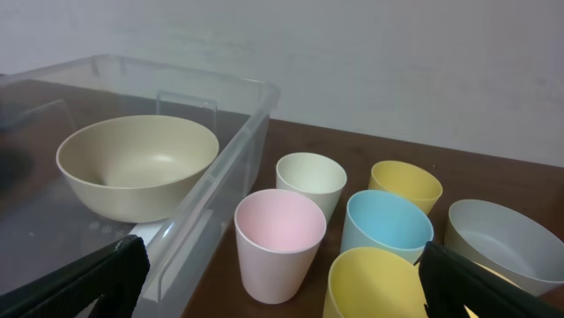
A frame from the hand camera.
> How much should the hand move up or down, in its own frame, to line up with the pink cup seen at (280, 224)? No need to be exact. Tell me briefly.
It's 11 centimeters down in the gripper's frame.
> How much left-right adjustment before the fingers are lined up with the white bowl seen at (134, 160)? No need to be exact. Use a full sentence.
Seen from the wrist camera, the white bowl seen at (134, 160) is offset from the fingertips by 19 centimeters left.
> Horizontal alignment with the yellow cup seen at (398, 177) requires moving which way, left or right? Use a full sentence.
Horizontally, the yellow cup seen at (398, 177) is offset from the gripper to the right.
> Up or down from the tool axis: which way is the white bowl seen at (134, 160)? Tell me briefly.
Move the gripper down.
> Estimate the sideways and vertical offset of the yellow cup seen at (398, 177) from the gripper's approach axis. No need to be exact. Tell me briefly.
Go 15 centimeters right and 10 centimeters down.
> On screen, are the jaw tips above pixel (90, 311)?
Yes.
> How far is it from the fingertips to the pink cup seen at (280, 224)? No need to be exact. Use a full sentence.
The gap between the jaw tips and the pink cup seen at (280, 224) is about 19 centimeters.
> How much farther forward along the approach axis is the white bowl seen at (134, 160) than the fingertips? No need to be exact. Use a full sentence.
Ignoring sideways offset, the white bowl seen at (134, 160) is ahead of the fingertips along the gripper's axis by 27 centimeters.
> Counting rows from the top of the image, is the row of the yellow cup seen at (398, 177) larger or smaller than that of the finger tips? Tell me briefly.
The row number is smaller for the yellow cup seen at (398, 177).
